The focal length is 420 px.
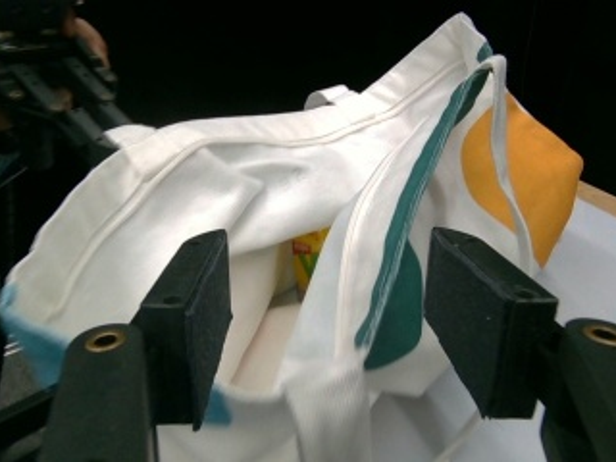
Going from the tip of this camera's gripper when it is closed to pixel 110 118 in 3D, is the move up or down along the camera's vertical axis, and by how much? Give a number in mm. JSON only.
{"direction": "up", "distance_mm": 80}

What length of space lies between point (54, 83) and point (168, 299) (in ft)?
0.913

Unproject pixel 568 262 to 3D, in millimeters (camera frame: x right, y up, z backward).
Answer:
(228, -28, -372)

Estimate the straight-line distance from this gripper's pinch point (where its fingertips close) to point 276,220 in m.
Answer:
0.145

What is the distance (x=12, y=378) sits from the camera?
1.123 metres

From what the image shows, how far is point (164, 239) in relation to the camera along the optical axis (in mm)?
223

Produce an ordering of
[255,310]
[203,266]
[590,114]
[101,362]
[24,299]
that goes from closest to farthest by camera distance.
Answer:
[101,362] → [203,266] → [24,299] → [255,310] → [590,114]

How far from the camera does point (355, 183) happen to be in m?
0.267

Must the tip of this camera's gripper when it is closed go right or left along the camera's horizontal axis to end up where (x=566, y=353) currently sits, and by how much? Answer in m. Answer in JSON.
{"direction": "right", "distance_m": 0.035}

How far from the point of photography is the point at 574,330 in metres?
0.067

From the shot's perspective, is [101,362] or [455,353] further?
[455,353]

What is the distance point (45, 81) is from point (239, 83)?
90.4 cm

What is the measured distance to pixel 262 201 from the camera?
0.257 metres

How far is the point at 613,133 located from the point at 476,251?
167.0 centimetres

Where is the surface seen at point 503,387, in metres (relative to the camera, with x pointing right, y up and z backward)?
(0.034, -0.028, -0.074)

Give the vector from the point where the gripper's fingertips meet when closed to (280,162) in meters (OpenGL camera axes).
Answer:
(-0.023, 0.052, -0.151)

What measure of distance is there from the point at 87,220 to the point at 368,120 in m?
0.192

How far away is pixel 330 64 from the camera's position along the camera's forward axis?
1241 millimetres

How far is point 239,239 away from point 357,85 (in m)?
1.191

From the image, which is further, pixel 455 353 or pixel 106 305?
pixel 106 305

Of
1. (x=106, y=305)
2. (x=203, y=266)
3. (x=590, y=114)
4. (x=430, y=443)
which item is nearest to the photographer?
(x=203, y=266)

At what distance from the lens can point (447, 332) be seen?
0.091 meters

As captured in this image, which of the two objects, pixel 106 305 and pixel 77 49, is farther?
pixel 77 49

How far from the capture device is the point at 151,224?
222mm

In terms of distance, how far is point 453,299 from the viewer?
8.9 centimetres

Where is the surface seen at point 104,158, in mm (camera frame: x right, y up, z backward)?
(-117, 42, -236)
